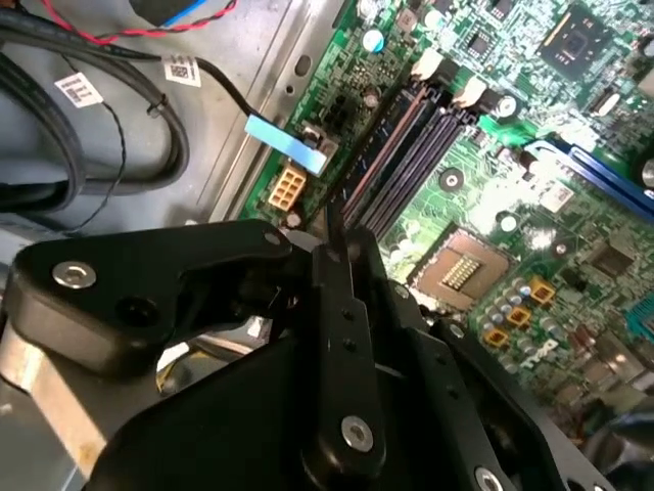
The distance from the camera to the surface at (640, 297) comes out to 230 mm.
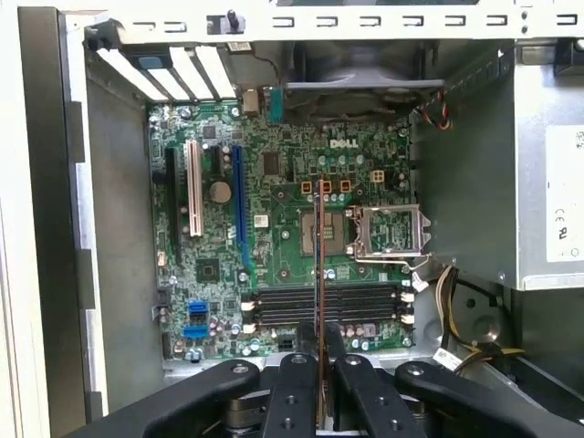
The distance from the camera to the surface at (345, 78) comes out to 199 mm.
